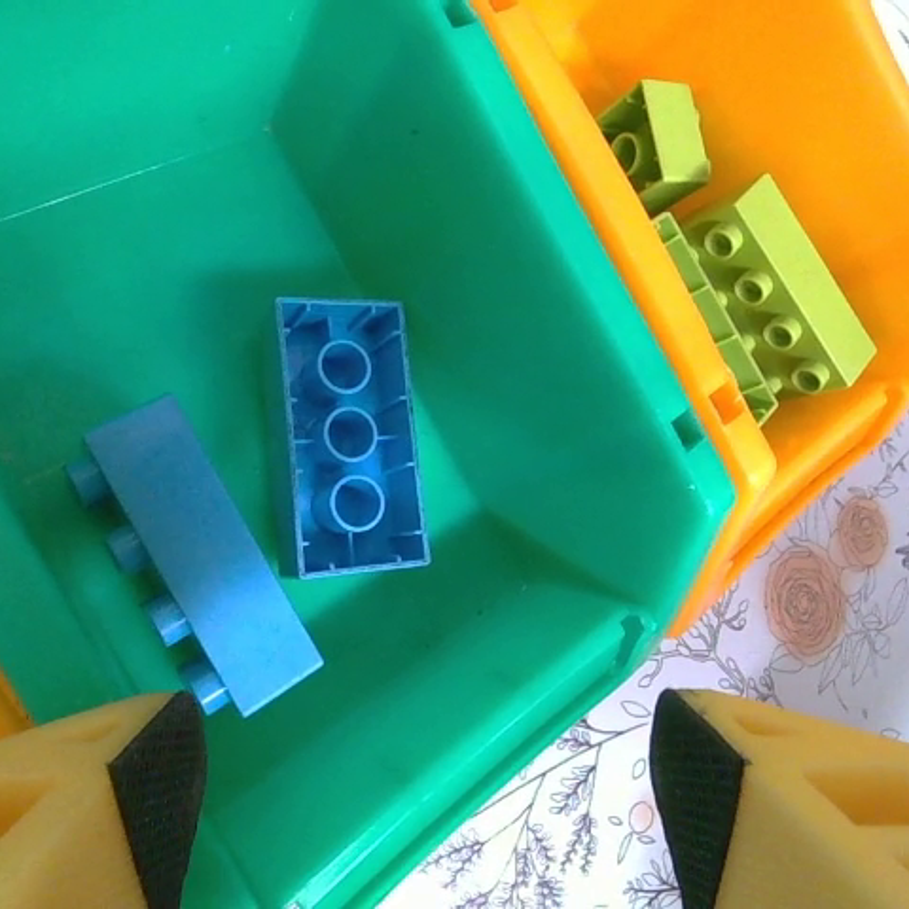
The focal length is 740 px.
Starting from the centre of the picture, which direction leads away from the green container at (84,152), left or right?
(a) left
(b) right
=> b
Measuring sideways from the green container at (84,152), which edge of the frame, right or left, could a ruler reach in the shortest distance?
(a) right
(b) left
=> b
